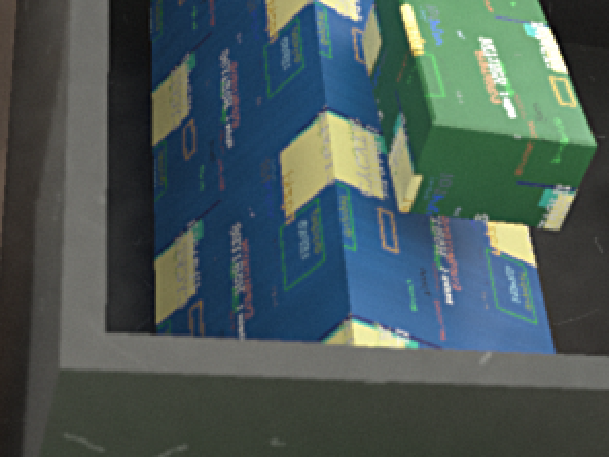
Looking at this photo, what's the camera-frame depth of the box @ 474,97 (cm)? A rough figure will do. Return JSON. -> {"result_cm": 31}
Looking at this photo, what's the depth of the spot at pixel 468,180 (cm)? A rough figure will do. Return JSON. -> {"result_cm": 31}
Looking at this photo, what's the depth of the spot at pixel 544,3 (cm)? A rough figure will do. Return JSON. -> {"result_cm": 51}
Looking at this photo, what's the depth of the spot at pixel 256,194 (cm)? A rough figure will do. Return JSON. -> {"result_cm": 35}
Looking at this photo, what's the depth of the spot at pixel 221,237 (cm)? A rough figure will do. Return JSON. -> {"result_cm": 36}
